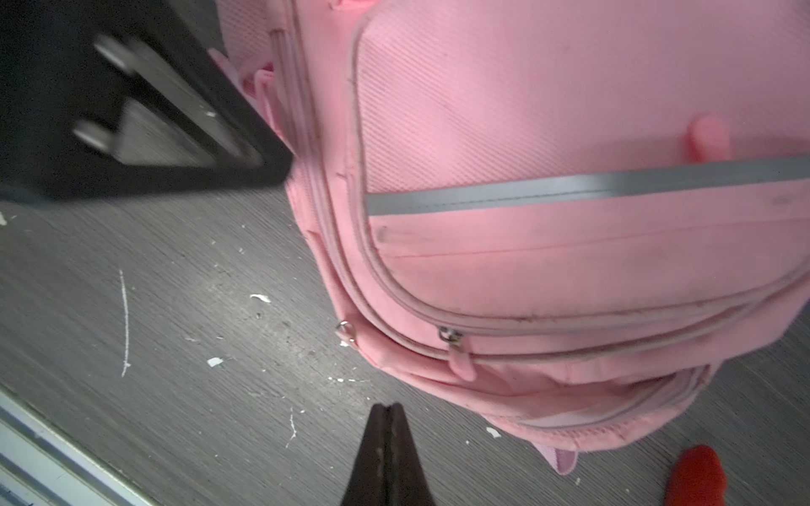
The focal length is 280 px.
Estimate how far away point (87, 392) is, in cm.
22.4
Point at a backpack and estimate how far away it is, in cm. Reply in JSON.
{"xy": [549, 185], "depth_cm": 12.0}
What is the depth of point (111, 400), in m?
0.23
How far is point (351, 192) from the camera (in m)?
0.14
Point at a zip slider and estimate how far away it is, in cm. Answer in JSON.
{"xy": [460, 359], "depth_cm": 13.8}
